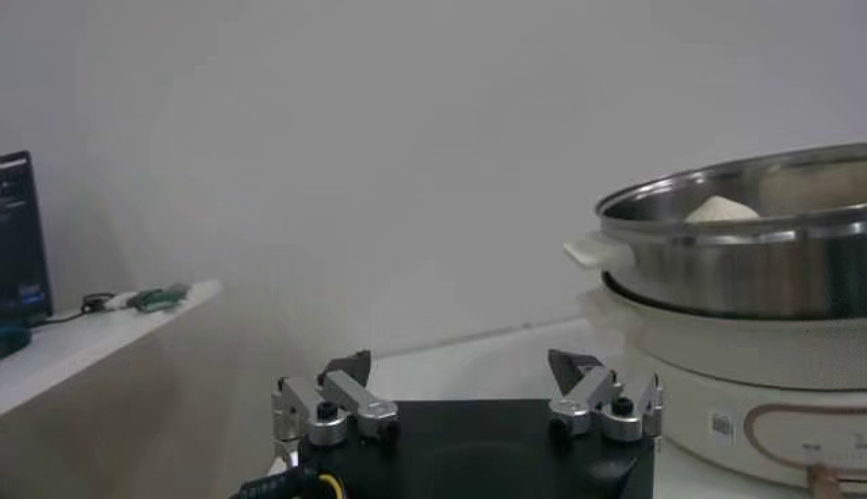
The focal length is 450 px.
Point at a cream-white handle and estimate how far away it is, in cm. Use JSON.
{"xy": [600, 254], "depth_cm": 39.7}
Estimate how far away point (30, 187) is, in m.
0.655
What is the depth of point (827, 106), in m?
0.644
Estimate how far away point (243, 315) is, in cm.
78.8
